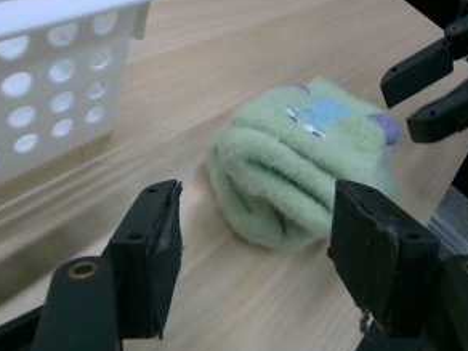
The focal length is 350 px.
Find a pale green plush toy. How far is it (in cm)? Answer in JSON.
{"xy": [308, 137], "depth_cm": 13.2}
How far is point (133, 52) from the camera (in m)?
0.211
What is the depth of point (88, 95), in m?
0.134
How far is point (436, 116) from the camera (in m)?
0.167
